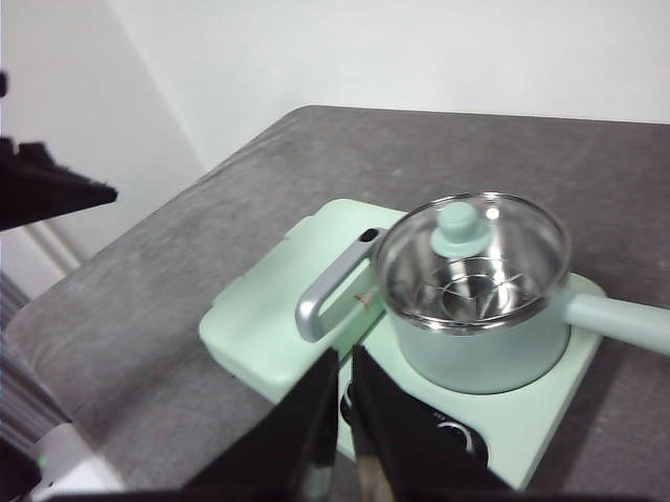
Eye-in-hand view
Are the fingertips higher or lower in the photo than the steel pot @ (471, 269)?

The fingertips are lower in the photo.

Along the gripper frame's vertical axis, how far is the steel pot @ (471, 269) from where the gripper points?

It's 3.5 in down.

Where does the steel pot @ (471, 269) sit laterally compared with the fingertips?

Approximately 4.3 in to the right.

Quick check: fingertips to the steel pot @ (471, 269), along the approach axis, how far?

10.4 in more.

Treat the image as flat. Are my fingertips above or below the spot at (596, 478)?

In the image, the fingertips are above the spot at (596, 478).

